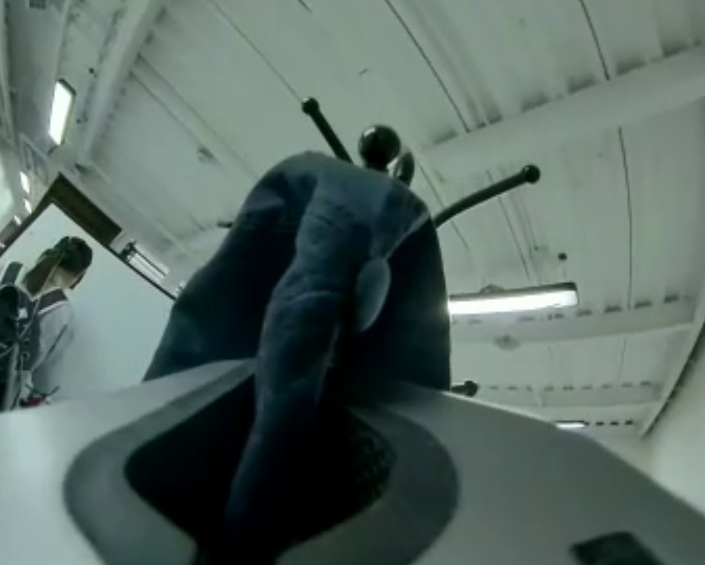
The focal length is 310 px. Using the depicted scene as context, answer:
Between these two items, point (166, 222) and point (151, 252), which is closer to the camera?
point (166, 222)

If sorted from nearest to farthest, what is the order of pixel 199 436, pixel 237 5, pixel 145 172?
pixel 199 436
pixel 237 5
pixel 145 172

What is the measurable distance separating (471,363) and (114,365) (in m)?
3.869

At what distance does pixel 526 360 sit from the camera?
362.0cm

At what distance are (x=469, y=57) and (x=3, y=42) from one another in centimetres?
372.0

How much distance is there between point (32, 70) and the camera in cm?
172.6

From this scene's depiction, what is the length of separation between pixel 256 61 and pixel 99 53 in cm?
151.4

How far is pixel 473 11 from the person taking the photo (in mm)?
1079

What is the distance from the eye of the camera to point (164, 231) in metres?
3.873

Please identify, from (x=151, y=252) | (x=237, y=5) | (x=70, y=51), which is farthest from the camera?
(x=151, y=252)

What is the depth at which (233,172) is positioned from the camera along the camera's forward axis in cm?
242.4

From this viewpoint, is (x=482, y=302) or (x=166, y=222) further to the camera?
(x=166, y=222)

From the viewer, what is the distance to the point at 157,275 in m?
4.526

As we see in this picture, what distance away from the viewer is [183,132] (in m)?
2.150

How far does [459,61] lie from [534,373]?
367.7cm

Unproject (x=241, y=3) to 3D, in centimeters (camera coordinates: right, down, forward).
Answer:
(-51.2, -146.3, 117.8)

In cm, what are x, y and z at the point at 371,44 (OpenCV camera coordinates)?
(15.5, -114.9, 131.2)

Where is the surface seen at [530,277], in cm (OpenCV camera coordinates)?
(137.8, 0.5, 246.0)

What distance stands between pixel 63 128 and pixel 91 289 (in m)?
2.133

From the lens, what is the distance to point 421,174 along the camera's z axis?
5.560 ft

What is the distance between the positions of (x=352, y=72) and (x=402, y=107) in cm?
34.0

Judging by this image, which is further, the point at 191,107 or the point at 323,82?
the point at 191,107

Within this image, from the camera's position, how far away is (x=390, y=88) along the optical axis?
151.0 cm
